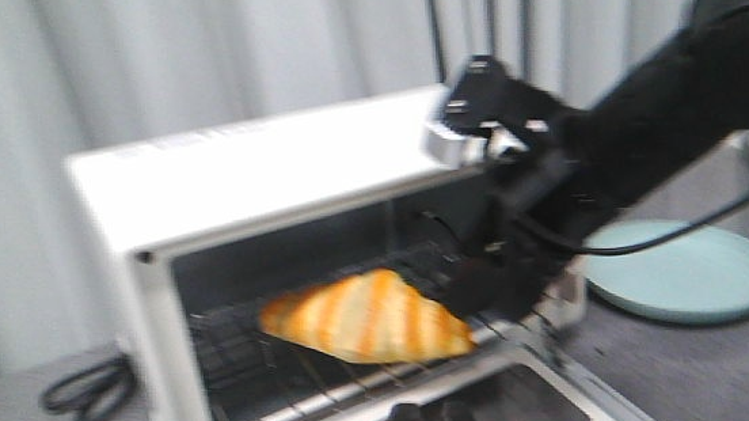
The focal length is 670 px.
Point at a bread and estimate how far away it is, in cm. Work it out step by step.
Position in the image: (364, 318)
Endpoints: (259, 322), (449, 312)
Size in pixels = √((449 - 259)² + (322 - 312)²) = 190 px
Real size ≈ 13.9 cm
Depth = focal length × real size / size in pixels = 670 × 13.9 / 190 = 49.0 cm
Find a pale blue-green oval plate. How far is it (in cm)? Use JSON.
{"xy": [710, 275], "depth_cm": 70.6}
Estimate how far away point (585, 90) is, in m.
0.879
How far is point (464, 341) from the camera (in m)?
0.463
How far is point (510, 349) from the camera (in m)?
0.541
